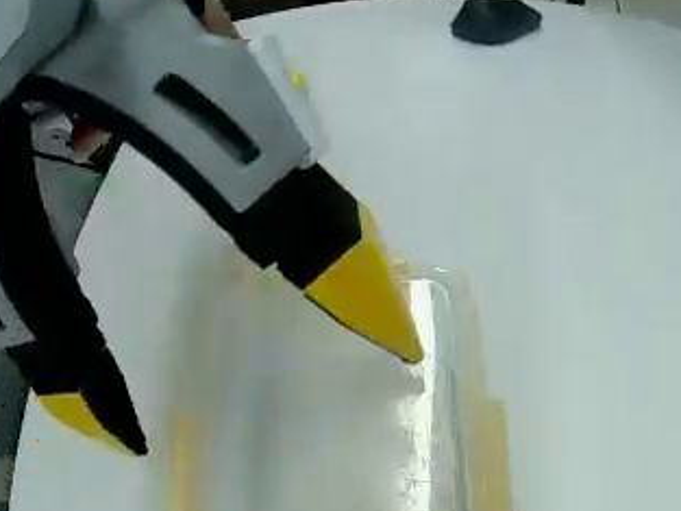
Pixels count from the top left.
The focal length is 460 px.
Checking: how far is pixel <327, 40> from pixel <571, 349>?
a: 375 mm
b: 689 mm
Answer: a
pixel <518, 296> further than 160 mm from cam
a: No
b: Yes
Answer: b
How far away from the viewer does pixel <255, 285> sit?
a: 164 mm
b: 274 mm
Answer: b
